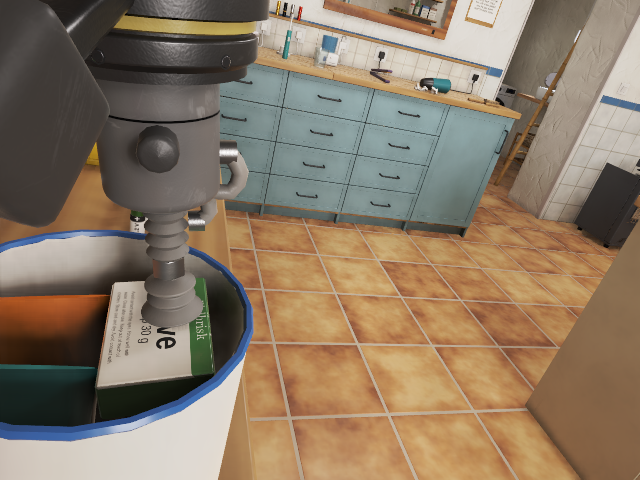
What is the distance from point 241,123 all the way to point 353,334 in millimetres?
1250

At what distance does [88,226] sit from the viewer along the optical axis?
49.7cm

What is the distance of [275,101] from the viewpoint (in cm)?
233.6

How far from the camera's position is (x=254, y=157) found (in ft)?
8.088

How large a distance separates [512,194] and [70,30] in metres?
4.562

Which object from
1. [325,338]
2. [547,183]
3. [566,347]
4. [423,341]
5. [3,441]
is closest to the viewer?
[3,441]

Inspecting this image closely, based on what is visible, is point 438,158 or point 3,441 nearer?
point 3,441

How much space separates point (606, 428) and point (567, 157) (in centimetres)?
279.9

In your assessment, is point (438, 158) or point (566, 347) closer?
point (566, 347)

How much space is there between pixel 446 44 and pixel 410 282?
166.5cm

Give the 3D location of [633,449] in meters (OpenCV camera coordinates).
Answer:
(0.927, 0.620, 1.322)

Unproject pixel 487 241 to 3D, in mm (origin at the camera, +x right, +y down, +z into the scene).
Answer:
(1183, 11, 3155)

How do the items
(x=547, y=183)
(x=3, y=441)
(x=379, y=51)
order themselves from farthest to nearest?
(x=547, y=183), (x=379, y=51), (x=3, y=441)

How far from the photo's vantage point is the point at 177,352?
0.168 meters

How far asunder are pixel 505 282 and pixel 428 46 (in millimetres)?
1598

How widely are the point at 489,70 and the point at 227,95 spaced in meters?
1.911

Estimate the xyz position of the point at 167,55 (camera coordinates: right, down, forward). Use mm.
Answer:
(-39, -47, 113)

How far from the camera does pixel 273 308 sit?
1905mm

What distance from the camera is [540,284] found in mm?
2733

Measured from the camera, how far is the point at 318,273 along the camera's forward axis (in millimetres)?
2243

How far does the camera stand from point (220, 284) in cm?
21.1

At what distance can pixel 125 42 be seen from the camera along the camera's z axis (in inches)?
4.31

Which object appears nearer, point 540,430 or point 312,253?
point 540,430
